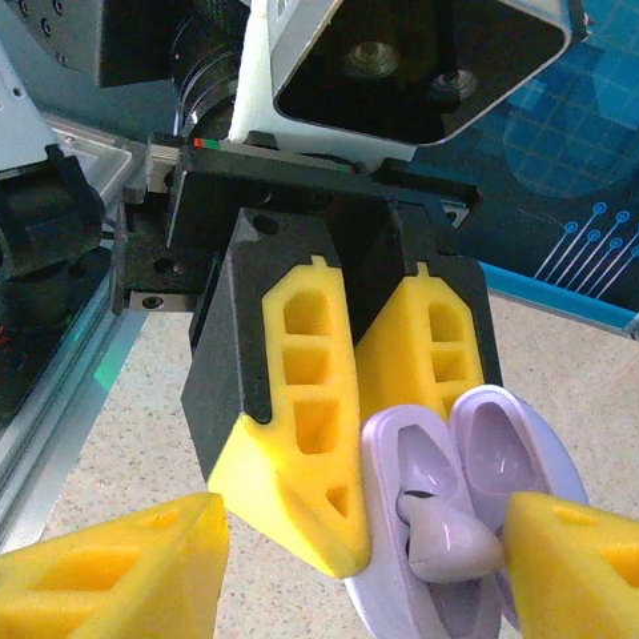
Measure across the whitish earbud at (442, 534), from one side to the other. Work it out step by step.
Actual size ≈ 1.3 cm
Edges: (408, 542), (484, 525)
Apparent size = √((484 − 408)² + (542 − 525)²) = 78 px
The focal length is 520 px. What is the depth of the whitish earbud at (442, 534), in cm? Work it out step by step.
Depth = focal length × actual size ÷ apparent size = 520 × 1.3 ÷ 78 = 8.7 cm
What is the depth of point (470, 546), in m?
0.081
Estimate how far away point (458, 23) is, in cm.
8.9
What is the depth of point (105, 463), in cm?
37.6
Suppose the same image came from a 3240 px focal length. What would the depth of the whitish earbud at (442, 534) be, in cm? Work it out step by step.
Depth = focal length × actual size ÷ apparent size = 3240 × 1.3 ÷ 78 = 54.0 cm
